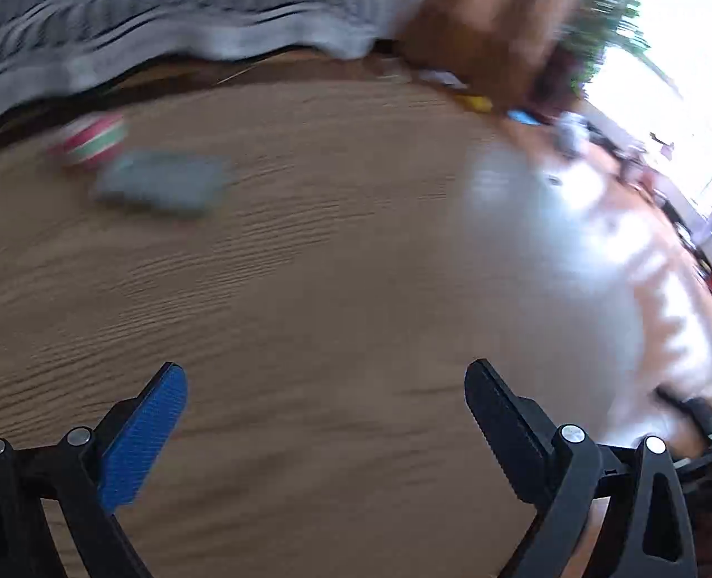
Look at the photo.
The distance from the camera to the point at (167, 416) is 8.8 centimeters.
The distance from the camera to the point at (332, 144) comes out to 33.9 centimeters.
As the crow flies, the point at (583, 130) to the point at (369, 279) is 256.5 centimeters.
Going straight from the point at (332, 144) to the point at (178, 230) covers 18.9 centimeters.
